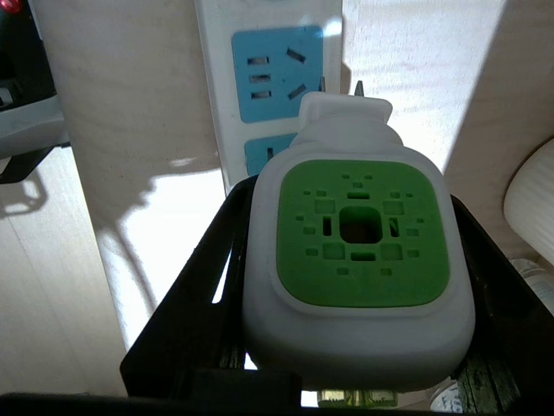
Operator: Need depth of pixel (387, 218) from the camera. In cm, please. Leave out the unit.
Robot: 8
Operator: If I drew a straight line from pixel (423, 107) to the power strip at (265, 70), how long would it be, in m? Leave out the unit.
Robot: 0.10
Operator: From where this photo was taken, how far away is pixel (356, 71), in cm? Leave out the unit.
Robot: 18
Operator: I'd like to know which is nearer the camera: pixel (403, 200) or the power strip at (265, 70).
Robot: pixel (403, 200)
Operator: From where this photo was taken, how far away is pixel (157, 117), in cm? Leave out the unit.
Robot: 17
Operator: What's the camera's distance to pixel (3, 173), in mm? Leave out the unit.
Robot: 685
